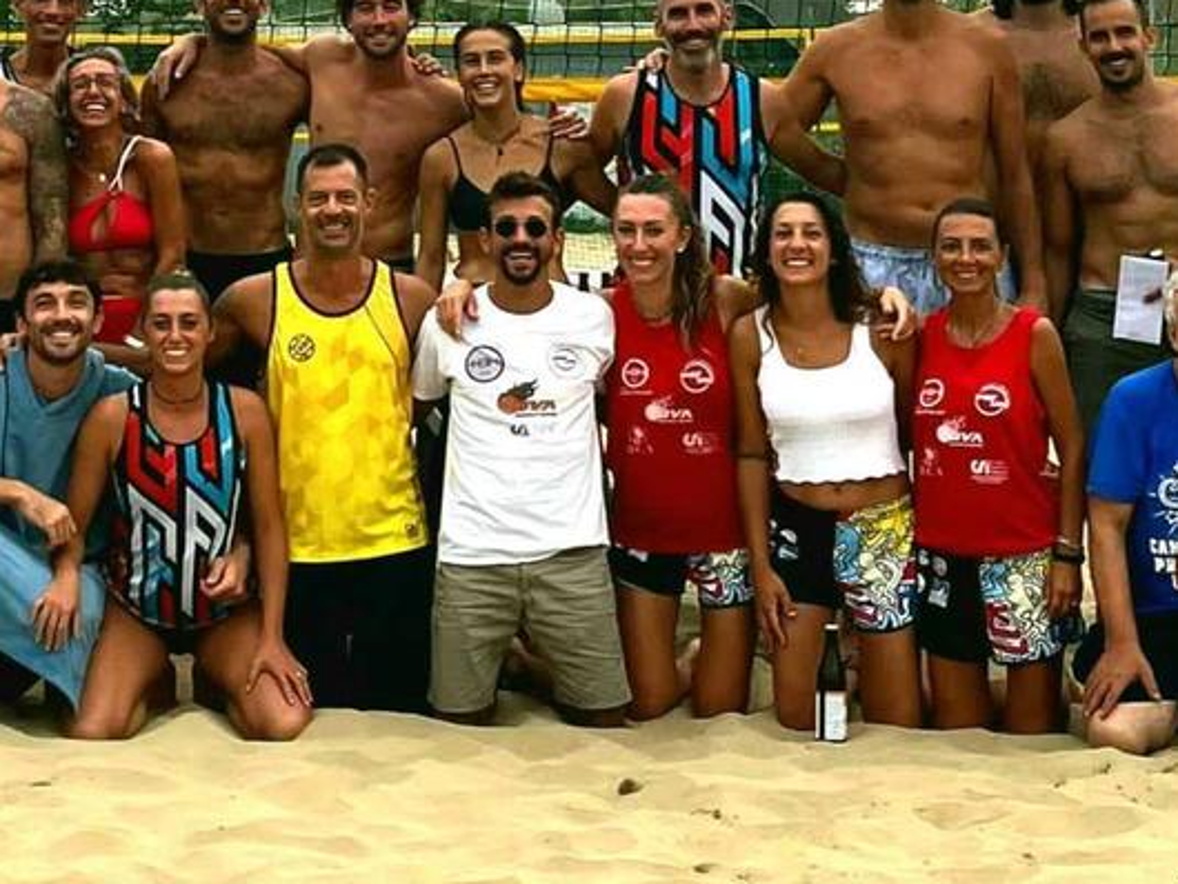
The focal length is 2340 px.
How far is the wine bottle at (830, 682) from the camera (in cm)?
507.8
